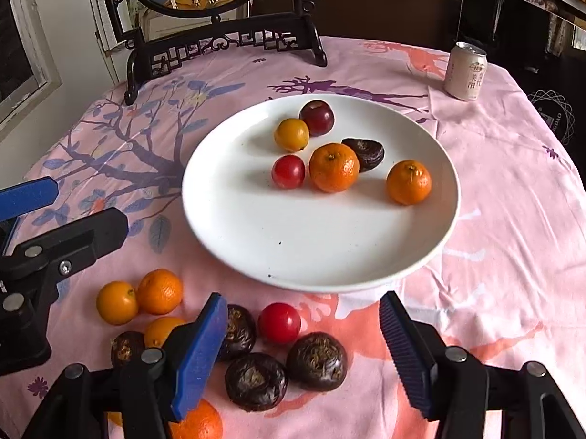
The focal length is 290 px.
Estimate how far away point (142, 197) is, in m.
0.29
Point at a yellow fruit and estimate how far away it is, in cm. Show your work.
Pixel: (292, 134)
Edges: (276, 143), (308, 127)
Size in the image = √((308 − 276)² + (143 − 127)²) = 36 px
Physical size ≈ 3.7 cm
Distance from the camera = focal length × physical size / size in the image = 290 × 3.7 / 36 = 29.8 cm
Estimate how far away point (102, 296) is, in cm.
18.5
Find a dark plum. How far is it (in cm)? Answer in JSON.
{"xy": [317, 118], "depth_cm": 30.2}
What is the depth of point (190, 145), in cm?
34.0
